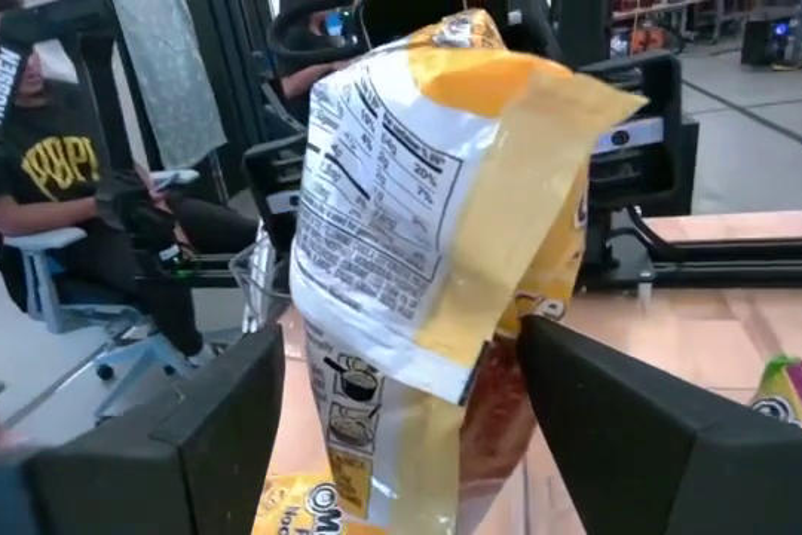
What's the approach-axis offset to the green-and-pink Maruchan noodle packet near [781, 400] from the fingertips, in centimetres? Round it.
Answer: 8
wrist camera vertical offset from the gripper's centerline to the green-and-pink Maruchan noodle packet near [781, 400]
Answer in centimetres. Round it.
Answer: down: 7
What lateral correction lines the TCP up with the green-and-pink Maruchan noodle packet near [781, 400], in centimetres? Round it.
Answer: right: 17
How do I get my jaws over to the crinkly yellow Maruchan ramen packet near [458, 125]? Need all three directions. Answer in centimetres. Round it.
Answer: right: 1, up: 5, back: 1
